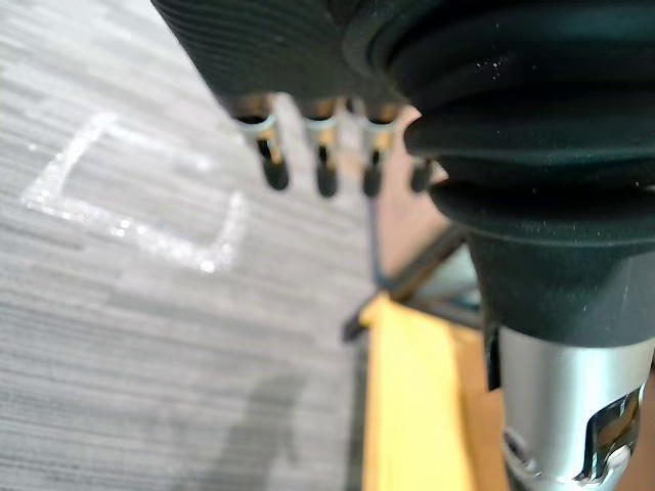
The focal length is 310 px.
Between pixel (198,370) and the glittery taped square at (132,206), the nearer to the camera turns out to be pixel (198,370).
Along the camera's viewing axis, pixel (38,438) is 421 millimetres out.
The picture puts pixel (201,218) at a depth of 747 millimetres.
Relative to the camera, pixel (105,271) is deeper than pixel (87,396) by 110 millimetres.
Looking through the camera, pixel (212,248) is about 713 millimetres away.
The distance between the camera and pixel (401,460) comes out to 439 millimetres.
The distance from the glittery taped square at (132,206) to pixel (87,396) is 393 millimetres.
